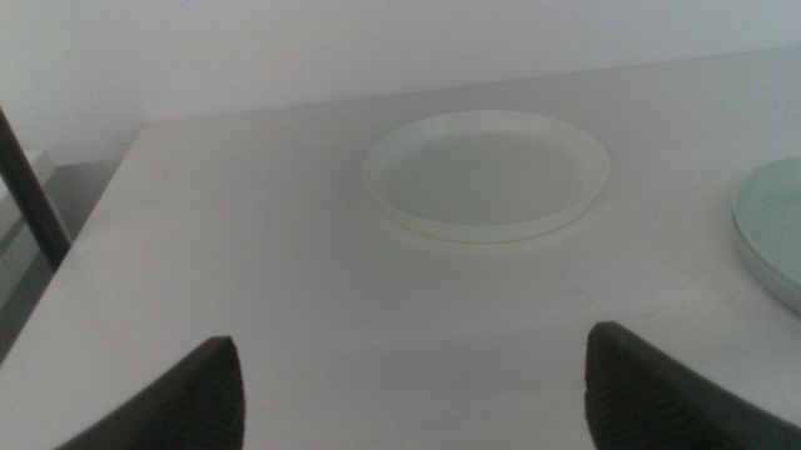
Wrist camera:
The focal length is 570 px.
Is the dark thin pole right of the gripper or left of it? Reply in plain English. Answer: Hmm, left.
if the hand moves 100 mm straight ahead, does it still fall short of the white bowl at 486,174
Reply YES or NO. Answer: YES
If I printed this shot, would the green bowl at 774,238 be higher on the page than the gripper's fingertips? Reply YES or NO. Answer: YES.
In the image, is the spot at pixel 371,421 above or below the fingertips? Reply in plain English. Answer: In the image, the spot at pixel 371,421 is below the fingertips.
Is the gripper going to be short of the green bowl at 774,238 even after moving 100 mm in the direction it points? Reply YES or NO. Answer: YES
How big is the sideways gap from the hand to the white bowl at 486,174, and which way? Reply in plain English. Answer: Looks like 65 mm to the right.
